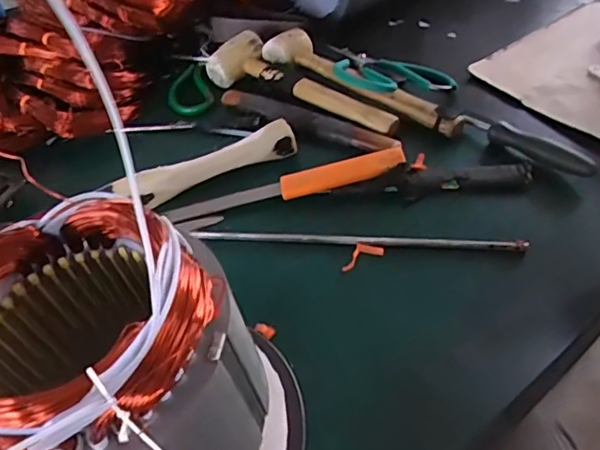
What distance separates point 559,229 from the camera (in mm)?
465

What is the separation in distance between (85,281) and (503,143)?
0.399 meters

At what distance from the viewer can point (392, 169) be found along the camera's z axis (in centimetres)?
50.3

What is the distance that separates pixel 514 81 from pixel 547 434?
1.245ft

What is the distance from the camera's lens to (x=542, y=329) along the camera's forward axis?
0.409m

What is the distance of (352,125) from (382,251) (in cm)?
17.7

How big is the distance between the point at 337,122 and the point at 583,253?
26.7cm

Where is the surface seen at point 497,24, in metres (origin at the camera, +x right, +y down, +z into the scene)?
(0.273, -0.277, 0.754)

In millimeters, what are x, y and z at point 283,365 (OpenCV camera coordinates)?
(-12, 103, 399)

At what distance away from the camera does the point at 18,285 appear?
30.7cm

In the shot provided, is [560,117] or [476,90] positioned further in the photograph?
[476,90]

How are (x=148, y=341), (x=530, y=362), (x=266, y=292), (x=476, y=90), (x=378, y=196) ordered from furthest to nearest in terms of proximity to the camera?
(x=476, y=90) → (x=378, y=196) → (x=266, y=292) → (x=530, y=362) → (x=148, y=341)

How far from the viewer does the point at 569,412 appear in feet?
3.603

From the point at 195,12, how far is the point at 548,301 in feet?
1.816

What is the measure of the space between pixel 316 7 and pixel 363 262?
17.36 inches

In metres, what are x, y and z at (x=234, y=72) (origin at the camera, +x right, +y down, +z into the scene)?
(-0.080, -0.186, 0.669)

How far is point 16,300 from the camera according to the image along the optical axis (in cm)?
30.9

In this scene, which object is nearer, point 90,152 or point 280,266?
point 280,266

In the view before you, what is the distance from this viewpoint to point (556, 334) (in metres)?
0.405

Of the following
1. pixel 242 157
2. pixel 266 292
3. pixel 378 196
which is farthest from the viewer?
pixel 242 157

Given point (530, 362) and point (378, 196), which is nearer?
point (530, 362)

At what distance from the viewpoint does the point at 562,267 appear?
44.5cm

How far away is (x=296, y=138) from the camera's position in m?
0.569
